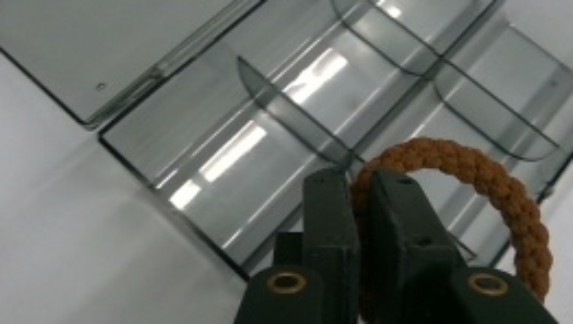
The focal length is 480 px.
Which of the spot at pixel x=276, y=294 and the spot at pixel x=291, y=152 is at the front, depth-wise? Answer: The spot at pixel x=276, y=294.
Which of the spot at pixel x=331, y=44 and the spot at pixel x=55, y=241 is at the front, depth-wise? Answer: The spot at pixel x=55, y=241.
What distance is the spot at pixel x=117, y=206 from the camera at? A rough figure will do. Spell it out. Answer: Nineteen centimetres.
Measure the spot at pixel x=276, y=294 to the spot at pixel x=291, y=152, straight line. A rough figure will do. Spell it out. Answer: Fourteen centimetres.
Give the depth of the spot at pixel x=276, y=79 relative to the camera. A rough figure will do. Spell it out. Answer: Twenty-two centimetres.
